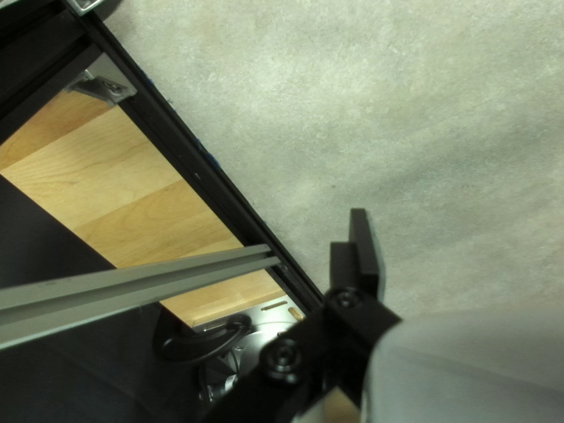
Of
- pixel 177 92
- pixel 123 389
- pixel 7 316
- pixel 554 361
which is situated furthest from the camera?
pixel 123 389

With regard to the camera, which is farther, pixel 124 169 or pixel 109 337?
pixel 109 337

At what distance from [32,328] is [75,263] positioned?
1.606 ft

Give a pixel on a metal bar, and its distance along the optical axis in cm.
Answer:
(106, 290), 19.5 cm

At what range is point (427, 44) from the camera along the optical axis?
10.22 inches

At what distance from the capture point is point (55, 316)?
0.168 metres

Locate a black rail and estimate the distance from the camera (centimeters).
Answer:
(200, 173), 31.4 centimeters

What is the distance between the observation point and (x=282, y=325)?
0.463 m

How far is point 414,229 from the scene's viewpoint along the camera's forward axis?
36.3cm

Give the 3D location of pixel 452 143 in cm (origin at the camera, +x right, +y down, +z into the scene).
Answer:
(12.8, -5.1, 30.6)

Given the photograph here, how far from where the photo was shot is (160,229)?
378 millimetres

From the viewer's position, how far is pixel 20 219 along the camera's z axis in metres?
0.556

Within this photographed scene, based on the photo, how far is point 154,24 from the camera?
0.261 m

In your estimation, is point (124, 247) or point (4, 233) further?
point (4, 233)

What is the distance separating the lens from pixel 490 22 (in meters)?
0.248

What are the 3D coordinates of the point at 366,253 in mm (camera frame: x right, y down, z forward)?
(24, 12, 118)

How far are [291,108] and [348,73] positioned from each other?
1.82 inches

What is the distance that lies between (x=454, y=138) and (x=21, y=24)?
27.0 cm

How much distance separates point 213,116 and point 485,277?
0.986 ft
